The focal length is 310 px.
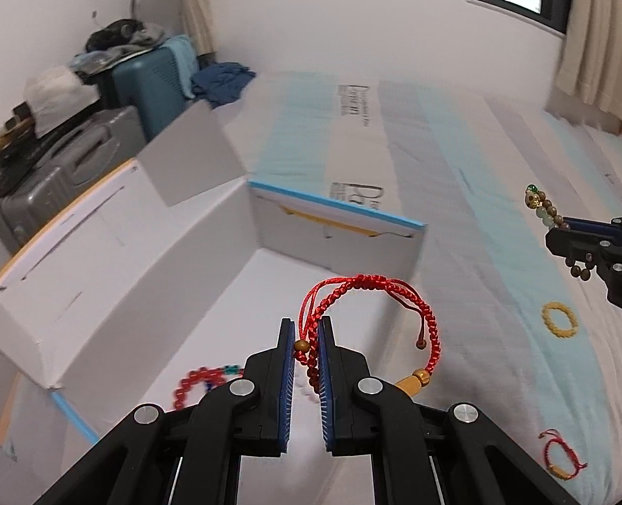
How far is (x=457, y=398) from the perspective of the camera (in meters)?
0.292

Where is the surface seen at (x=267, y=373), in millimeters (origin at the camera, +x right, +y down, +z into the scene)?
(-13, 37, 88)

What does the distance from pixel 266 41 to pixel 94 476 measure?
1.255 metres

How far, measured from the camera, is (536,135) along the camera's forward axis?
830mm

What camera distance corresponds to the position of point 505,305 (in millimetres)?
381

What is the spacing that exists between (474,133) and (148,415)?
39.39 inches

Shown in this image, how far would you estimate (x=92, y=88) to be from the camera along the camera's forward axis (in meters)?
0.536

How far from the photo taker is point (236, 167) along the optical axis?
0.379m

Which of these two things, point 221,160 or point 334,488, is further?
point 221,160

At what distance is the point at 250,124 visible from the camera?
80.4cm

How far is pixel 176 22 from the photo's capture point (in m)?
0.810

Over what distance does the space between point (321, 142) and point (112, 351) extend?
2.103 feet

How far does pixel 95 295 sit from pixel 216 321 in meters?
0.206

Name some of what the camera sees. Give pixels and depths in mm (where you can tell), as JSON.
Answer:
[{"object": "striped bed cover", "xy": [482, 207], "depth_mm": 554}, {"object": "yellow bead ring", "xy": [560, 321]}, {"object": "open white cardboard box", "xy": [187, 257], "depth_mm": 320}, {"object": "red braided cord bracelet", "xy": [371, 292]}, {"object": "red bead bracelet", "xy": [198, 376]}]

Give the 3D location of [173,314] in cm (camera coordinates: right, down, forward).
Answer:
(-15.4, 6.9, 31.7)

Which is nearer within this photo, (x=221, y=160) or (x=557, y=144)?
(x=221, y=160)

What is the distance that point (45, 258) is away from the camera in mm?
334

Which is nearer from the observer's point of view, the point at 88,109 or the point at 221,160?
the point at 221,160
